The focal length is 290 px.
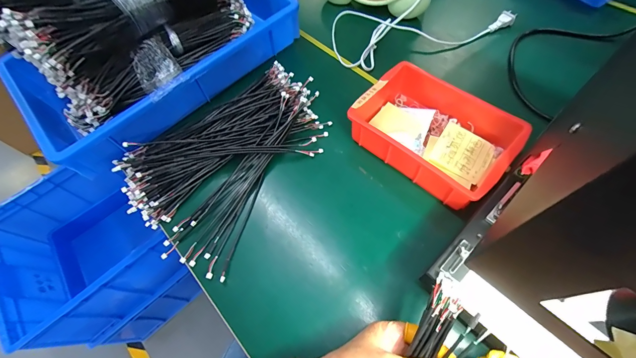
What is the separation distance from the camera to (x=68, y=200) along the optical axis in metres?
0.898

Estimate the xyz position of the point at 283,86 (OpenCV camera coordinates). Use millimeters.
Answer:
(-58, -154, 486)

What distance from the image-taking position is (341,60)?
530mm

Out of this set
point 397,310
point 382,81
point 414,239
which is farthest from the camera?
point 382,81

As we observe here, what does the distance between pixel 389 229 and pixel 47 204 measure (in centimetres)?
102.2

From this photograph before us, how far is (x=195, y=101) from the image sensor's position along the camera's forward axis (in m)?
0.496

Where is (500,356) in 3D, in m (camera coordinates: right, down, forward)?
(0.154, 0.150, 0.246)

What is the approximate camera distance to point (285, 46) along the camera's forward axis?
0.563m

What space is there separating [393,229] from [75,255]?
1089 mm

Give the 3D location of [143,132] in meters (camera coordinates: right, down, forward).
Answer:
(-0.277, -0.074, 0.463)

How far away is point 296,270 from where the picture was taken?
14.32 inches

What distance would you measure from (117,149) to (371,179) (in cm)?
39.0

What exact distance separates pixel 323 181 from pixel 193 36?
1.069ft

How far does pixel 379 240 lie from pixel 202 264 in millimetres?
229

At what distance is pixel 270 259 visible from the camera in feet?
1.228

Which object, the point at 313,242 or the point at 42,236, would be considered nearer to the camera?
the point at 313,242

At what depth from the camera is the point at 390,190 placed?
0.406 metres

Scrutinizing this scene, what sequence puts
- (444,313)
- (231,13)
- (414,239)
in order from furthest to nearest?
(231,13) > (414,239) > (444,313)

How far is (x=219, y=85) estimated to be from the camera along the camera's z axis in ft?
1.671

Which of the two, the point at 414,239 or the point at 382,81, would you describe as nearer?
the point at 414,239

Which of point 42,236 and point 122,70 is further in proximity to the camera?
point 42,236

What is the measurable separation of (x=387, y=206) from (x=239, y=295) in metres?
0.220

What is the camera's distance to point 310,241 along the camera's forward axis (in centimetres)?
38.1
